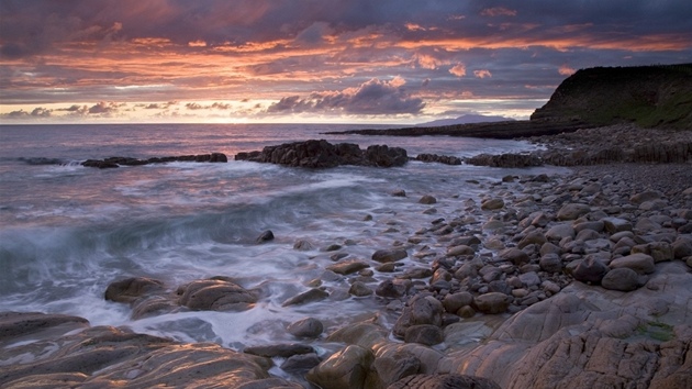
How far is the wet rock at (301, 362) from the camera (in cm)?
477.0
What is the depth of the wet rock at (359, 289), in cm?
677.7
